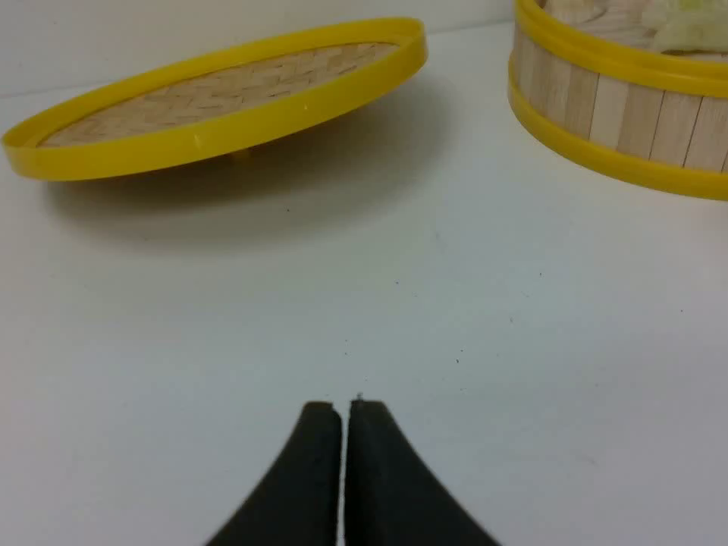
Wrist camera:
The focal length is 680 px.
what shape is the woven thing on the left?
it's round and flat, like a shallow disc with a raised rim.
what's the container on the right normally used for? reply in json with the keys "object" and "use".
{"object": "steamer basket", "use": "steaming food such as dumplings or buns"}
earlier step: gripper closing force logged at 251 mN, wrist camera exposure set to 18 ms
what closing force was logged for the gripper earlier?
the gripper's closing force was logged at 251 mN.
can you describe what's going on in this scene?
a pale, nearly white surface has a woven lid with a yellow rim resting tilted on the left and part of a round wooden basket with yellow bands on the right. there's something pale inside the basket, and two dark gripper fingers poke in from the bottom. the middle of the surface is empty apart from a few tiny specks.
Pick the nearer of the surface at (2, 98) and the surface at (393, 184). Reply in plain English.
Going with the surface at (393, 184).
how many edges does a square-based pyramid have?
a square-based pyramid has eight edges.
